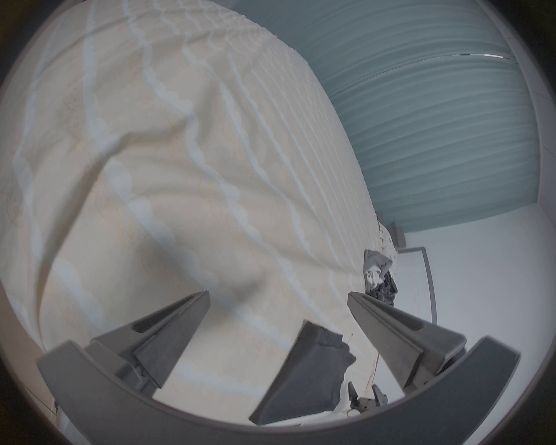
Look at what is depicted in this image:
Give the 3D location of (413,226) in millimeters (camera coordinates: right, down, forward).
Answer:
(1636, 43, 1414)

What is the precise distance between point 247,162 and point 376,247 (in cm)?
103.1

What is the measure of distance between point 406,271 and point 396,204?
736 millimetres

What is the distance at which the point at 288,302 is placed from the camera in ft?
0.642

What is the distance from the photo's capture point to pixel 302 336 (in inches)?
7.40

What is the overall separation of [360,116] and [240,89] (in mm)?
1422

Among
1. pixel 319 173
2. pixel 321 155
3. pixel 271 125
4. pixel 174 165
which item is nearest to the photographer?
pixel 174 165

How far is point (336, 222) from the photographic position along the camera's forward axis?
382mm

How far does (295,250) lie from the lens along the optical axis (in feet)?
0.732

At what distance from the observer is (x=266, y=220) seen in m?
0.188

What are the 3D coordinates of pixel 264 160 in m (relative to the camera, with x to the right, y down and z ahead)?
(-0.018, -0.090, 0.206)

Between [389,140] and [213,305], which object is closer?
[213,305]

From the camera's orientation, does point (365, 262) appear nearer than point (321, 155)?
No

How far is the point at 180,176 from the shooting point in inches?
4.45

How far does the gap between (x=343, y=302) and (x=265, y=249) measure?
0.303m

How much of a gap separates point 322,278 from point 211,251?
0.219 m

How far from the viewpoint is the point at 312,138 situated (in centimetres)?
37.7

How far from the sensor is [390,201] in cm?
141.1

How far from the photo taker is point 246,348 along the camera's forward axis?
13.1 cm

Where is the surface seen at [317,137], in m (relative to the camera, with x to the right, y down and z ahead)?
(0.121, -0.259, 0.412)

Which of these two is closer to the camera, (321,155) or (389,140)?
(321,155)

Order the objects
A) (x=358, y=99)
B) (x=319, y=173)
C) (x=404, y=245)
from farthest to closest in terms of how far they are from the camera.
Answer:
(x=404, y=245) > (x=358, y=99) > (x=319, y=173)

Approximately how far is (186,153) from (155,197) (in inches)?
2.05
